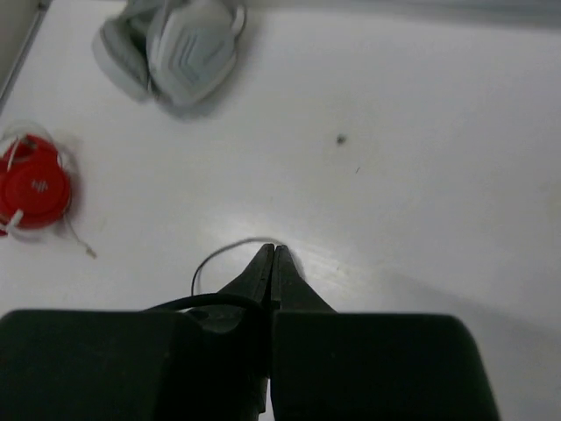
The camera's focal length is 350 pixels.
Which border of the image, left or right, is farther from the white headphones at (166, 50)?
Answer: right
Starting from the middle of the photo, should the arm slide left or right to avoid the white headphones?
Answer: right
After a top-bottom mirror of this image, would the earcup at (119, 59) sit in the left or right half?
Answer: left
